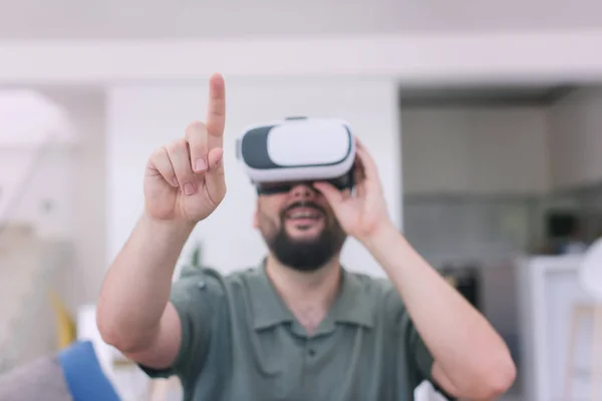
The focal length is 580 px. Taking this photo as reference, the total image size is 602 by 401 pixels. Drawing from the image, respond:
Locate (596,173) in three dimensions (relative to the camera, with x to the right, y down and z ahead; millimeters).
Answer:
(1154, -104, 2256)

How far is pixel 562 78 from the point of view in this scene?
1.25 metres

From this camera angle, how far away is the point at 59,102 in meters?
1.32

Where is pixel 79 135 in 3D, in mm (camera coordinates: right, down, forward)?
(-495, -145, 1293)

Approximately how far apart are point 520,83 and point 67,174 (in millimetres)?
1011

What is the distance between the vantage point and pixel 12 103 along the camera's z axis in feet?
4.45

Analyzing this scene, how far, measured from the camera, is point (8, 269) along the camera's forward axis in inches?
51.7

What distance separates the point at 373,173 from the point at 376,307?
5.4 inches

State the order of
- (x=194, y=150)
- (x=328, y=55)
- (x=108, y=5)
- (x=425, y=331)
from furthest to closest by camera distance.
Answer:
(x=328, y=55) > (x=108, y=5) > (x=425, y=331) > (x=194, y=150)

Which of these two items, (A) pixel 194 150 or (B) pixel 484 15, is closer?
(A) pixel 194 150

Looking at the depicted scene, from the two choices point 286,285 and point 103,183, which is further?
point 103,183

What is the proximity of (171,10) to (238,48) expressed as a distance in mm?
161

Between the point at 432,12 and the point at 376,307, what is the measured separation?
716mm

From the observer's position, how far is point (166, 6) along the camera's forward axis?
1024mm

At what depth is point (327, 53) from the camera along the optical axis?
4.00 feet

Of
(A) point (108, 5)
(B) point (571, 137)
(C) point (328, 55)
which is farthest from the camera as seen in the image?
(B) point (571, 137)

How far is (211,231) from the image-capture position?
43.8 inches

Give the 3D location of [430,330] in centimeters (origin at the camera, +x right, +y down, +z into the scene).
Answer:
(12, 12, 52)

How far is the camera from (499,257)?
105 inches

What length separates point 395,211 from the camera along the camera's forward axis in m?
1.28

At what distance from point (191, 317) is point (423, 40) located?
0.89 metres

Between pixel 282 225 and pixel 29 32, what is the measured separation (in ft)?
2.73

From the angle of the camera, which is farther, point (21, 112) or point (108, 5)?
point (21, 112)
